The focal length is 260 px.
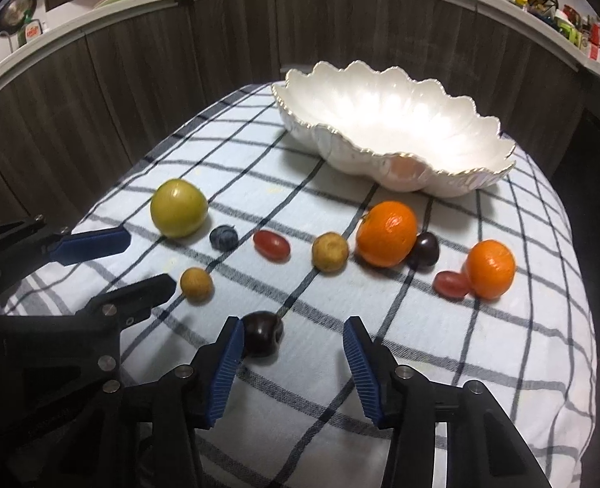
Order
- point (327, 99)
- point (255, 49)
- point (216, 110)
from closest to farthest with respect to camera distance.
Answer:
point (327, 99), point (216, 110), point (255, 49)

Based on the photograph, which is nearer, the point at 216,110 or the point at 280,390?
the point at 280,390

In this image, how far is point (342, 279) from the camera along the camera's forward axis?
0.172m

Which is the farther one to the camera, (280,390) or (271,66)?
(271,66)

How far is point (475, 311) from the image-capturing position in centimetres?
15.1

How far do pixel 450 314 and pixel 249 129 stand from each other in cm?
29.6

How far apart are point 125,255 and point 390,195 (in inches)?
9.58

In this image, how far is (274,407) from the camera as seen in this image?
119 mm

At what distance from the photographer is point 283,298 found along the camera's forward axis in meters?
0.163

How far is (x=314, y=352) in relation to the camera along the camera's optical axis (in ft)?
0.460

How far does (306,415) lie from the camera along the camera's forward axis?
11.5cm

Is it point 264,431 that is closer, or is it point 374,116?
point 264,431

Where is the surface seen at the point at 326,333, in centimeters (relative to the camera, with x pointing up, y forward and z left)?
(-5.3, 14.8, -1.6)

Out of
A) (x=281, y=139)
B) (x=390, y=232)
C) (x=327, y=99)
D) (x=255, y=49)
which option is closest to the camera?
(x=390, y=232)

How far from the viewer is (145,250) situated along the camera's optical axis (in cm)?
18.7

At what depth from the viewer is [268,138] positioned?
28.6 centimetres

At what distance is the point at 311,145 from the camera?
21.8cm

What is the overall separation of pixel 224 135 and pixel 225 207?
133mm

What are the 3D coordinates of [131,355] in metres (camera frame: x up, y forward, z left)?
(-0.073, 0.132, 0.111)

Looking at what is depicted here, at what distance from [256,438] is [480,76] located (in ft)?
2.794

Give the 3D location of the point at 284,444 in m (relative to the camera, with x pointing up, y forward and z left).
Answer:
(-0.103, 0.104, 0.007)

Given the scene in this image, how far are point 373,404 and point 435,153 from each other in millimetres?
299

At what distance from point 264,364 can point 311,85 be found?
32.5 centimetres
